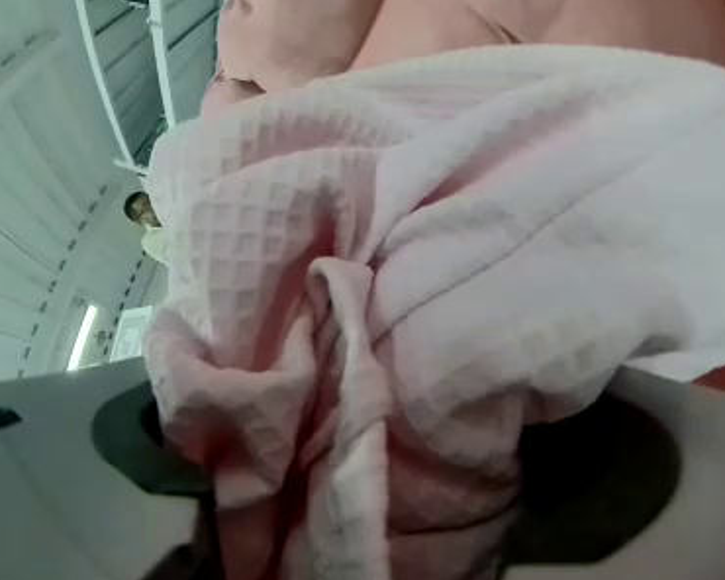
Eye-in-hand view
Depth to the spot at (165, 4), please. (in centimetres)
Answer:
66.2
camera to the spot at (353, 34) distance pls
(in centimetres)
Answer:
21.6
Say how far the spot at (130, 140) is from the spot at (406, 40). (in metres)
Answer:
2.115
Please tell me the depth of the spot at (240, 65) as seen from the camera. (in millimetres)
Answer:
290
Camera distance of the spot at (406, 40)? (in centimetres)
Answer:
19.2
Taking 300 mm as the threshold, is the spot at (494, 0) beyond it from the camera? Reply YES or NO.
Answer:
NO
